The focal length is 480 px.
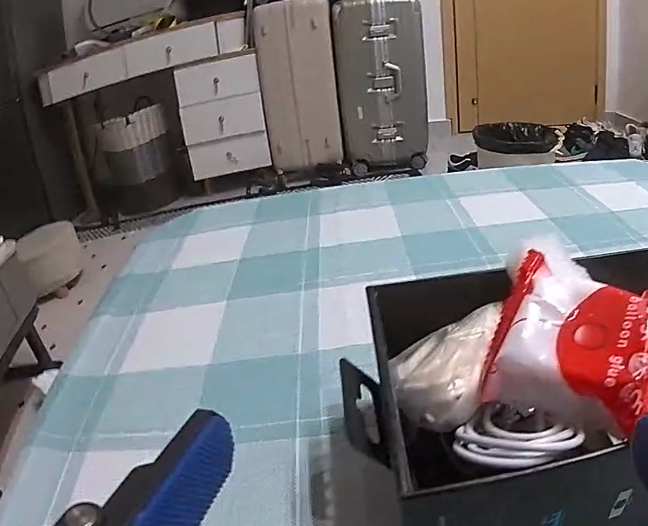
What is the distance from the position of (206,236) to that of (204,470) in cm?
42.6

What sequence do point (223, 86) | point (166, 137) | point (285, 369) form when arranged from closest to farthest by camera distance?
point (285, 369) < point (223, 86) < point (166, 137)

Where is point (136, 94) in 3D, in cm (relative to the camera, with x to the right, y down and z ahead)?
(-94.1, -79.6, 210.2)

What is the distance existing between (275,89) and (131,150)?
65.8 centimetres

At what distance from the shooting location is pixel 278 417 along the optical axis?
258 mm

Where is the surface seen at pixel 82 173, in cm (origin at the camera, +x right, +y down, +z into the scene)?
(-116.4, -41.6, 204.4)

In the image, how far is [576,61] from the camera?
7.126ft

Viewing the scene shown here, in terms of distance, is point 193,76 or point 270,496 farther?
point 193,76

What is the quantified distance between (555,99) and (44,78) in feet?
8.398

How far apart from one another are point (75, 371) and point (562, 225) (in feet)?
1.437

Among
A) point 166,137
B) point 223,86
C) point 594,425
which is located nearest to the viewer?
point 594,425

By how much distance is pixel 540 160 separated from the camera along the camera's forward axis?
1.168 meters

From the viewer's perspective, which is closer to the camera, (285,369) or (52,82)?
(285,369)

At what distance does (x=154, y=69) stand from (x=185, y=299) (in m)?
1.678

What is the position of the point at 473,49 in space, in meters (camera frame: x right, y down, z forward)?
(0.709, -1.096, 2.172)

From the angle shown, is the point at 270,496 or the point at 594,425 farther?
the point at 270,496

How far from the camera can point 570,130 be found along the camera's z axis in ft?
6.052

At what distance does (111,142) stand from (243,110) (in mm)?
593

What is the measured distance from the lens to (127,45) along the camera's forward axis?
5.536ft

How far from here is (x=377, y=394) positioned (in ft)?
0.598

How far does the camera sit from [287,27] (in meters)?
1.691

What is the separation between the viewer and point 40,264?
1.344 metres

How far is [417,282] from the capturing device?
0.734 ft
